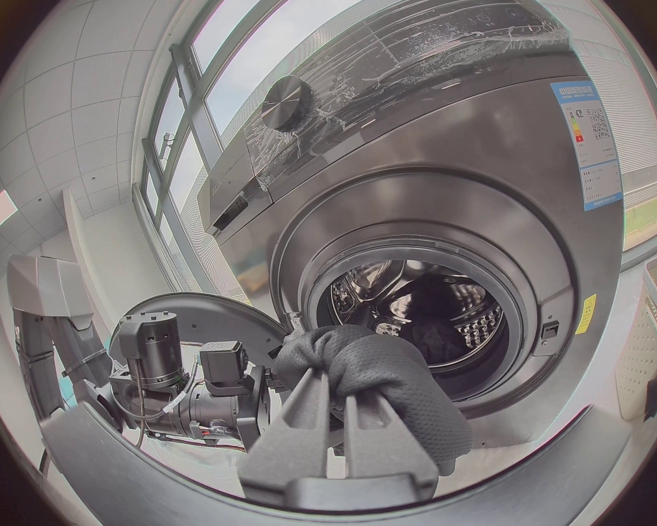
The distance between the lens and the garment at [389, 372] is 0.06 m.
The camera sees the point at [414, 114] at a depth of 0.11 m.
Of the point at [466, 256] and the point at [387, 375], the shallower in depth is the point at [387, 375].
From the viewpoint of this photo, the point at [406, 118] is 0.12 m away.
